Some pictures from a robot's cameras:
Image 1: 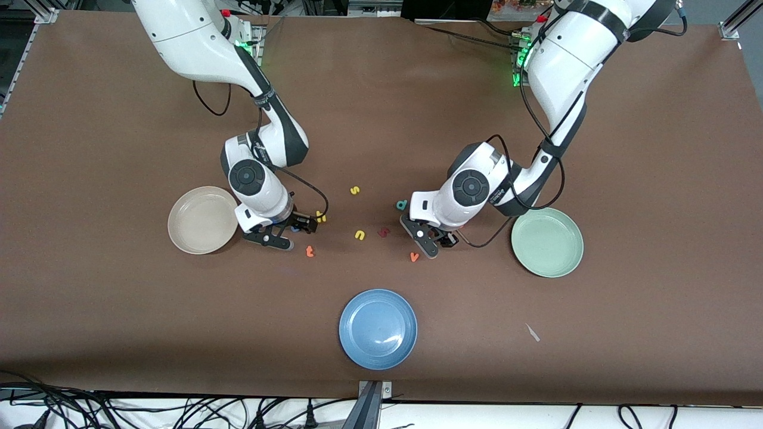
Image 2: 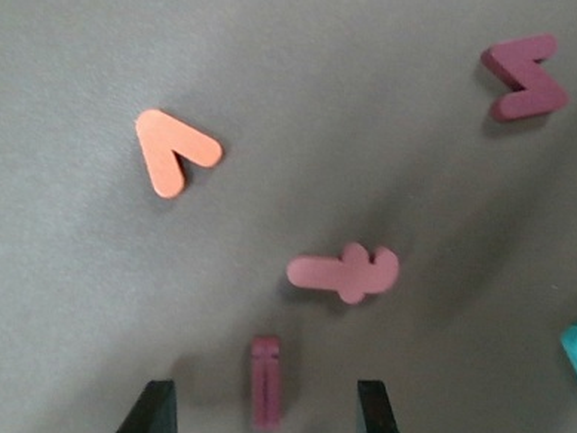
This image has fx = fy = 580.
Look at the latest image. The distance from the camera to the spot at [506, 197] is 18.4 cm.
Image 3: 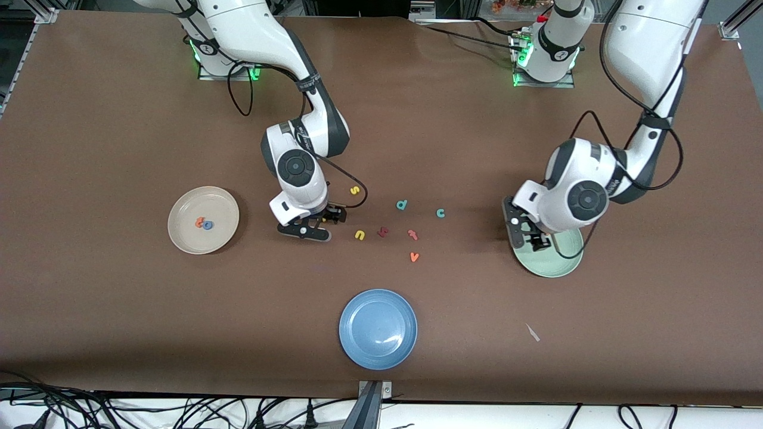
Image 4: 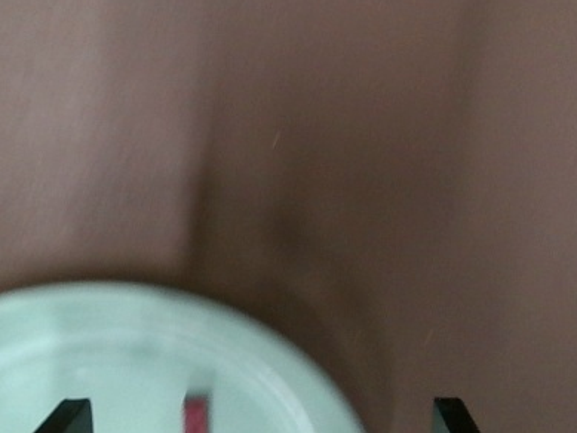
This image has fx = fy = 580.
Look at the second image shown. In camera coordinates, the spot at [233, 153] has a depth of 17.5 cm.
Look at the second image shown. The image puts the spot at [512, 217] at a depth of 18.5 cm.
